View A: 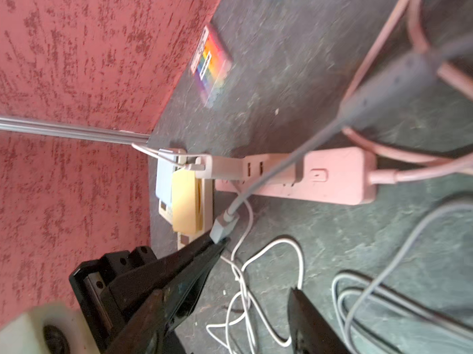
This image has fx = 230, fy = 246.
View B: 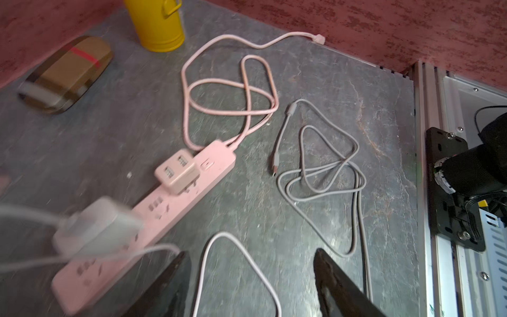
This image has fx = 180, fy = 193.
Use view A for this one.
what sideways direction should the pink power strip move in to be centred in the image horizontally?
left
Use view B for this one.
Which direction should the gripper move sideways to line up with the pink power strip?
left
